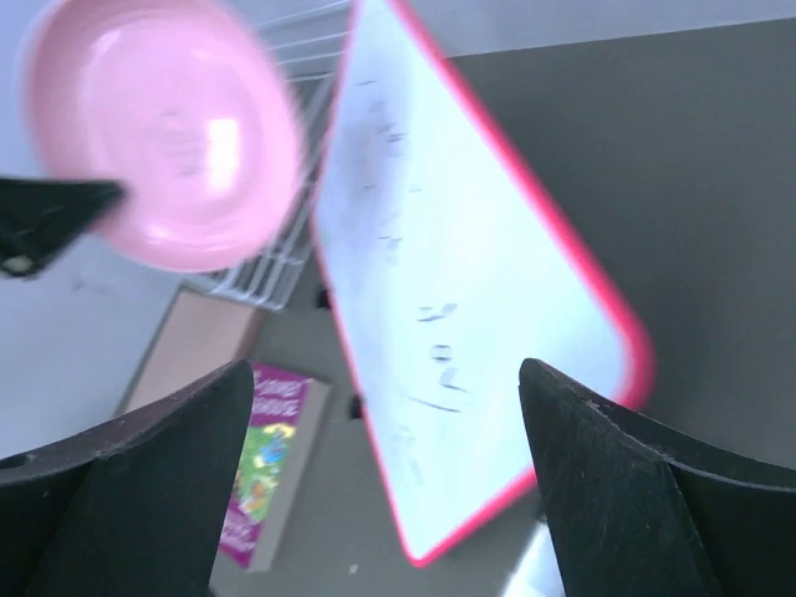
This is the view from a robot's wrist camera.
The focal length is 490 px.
The pink plate located at x=156, y=96 lands on which side, left or right, if the image is flipped top-to-bottom?

Left.

When the pink plate located at x=156, y=96 is dragged toward the photo's centre, which side of it trails, left or right?

Left.

